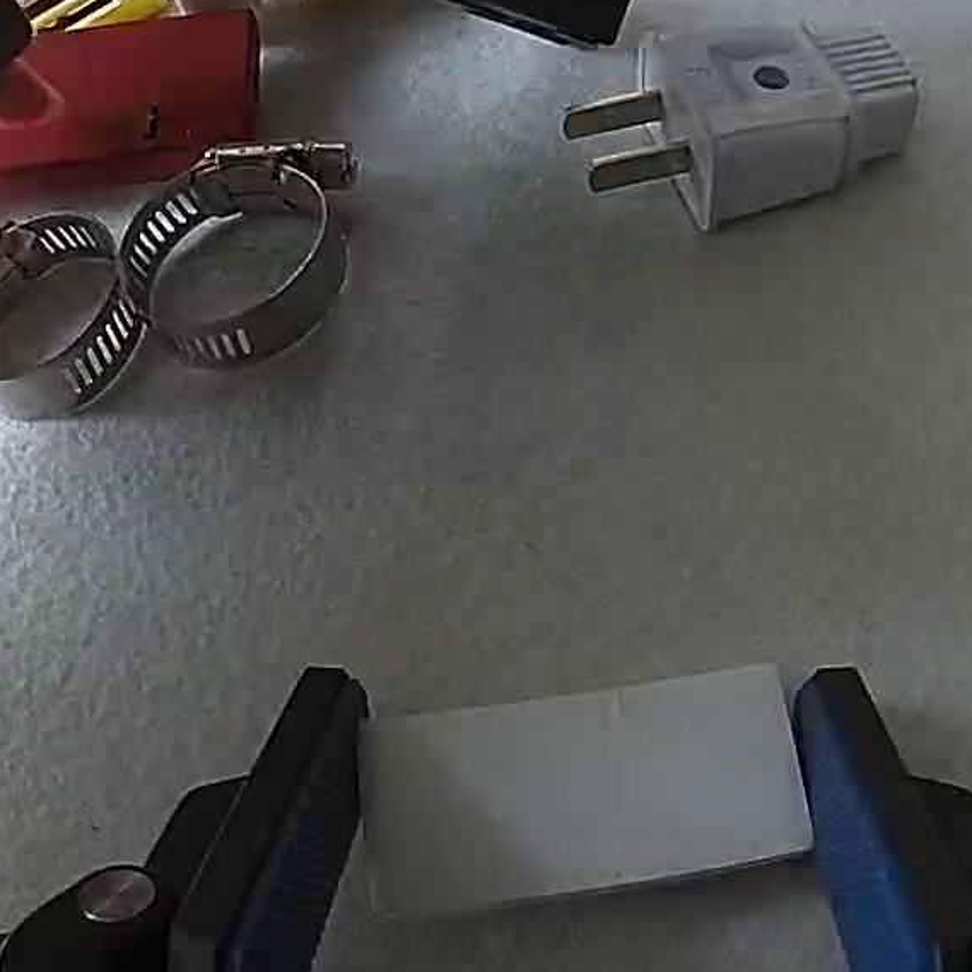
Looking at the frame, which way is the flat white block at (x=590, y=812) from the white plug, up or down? Down
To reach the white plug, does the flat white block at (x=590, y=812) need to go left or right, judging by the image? Right
